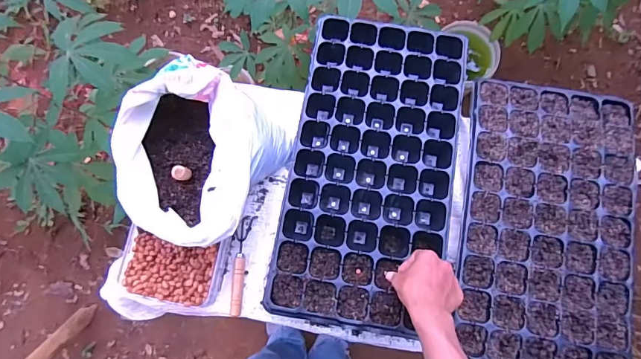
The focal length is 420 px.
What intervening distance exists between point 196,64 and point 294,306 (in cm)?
41.2

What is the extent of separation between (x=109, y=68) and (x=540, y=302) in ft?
3.34

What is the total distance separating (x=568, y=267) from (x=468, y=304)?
0.17m

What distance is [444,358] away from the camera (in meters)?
0.47

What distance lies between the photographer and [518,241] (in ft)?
2.21

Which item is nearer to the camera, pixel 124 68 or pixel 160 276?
pixel 160 276

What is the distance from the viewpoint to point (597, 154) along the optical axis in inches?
27.40

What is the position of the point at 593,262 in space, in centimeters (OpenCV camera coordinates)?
(43.0, 13.0, 66.7)

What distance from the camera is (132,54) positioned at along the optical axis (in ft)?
3.39

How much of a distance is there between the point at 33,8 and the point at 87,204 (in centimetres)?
75.5

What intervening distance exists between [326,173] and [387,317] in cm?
25.0

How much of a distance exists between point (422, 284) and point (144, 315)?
555mm

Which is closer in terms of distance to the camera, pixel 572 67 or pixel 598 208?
pixel 598 208

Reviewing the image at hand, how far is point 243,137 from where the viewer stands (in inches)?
24.50

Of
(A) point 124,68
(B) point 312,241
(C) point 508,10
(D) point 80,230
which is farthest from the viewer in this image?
(D) point 80,230

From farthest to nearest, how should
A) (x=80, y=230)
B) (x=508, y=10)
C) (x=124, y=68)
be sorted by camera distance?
(x=80, y=230), (x=508, y=10), (x=124, y=68)

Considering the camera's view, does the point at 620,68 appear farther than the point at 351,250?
Yes

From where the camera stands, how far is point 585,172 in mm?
694

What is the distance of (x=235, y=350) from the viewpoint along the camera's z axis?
1.39 metres

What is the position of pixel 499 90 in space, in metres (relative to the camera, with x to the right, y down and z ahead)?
(0.314, -0.156, 0.737)

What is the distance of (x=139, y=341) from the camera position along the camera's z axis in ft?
4.54

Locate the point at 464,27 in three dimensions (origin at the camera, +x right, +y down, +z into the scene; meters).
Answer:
(0.435, -0.460, 1.265)

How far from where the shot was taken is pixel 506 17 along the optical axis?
1.21 meters
